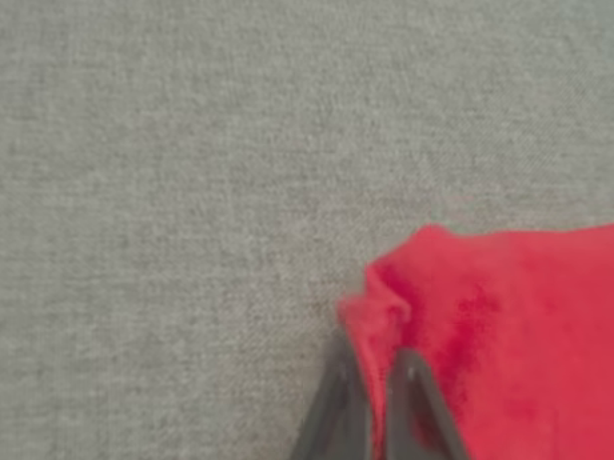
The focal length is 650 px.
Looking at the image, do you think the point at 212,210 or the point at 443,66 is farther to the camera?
the point at 443,66

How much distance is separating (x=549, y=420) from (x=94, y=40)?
12.3cm

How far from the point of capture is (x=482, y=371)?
0.106 metres

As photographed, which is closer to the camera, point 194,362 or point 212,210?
point 194,362

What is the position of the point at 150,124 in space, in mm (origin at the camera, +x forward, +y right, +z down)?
(141, -31, -21)

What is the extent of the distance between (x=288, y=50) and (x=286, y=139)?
0.030 metres

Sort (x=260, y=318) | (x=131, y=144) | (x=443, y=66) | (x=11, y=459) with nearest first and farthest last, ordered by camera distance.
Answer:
(x=11, y=459) → (x=260, y=318) → (x=131, y=144) → (x=443, y=66)

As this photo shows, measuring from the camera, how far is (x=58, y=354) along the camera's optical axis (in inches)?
4.18

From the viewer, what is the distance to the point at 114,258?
4.69 inches

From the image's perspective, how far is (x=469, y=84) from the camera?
16.8cm

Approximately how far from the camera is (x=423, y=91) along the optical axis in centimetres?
16.3

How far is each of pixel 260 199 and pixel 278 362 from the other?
36mm

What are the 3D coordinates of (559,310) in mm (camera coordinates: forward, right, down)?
(118, 48, 15)

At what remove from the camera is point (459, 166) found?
0.488 feet

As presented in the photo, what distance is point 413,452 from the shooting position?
7.8 cm

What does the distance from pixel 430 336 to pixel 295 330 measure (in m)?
0.024

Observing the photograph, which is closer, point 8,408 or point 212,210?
point 8,408

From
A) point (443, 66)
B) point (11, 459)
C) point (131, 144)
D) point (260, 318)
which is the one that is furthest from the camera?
point (443, 66)

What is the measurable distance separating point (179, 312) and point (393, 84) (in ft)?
0.268

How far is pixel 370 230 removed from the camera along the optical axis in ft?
0.435

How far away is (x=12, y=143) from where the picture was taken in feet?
0.432

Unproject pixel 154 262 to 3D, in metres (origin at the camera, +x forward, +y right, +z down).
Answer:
(0.120, -0.027, 0.006)

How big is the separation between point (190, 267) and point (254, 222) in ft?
0.053
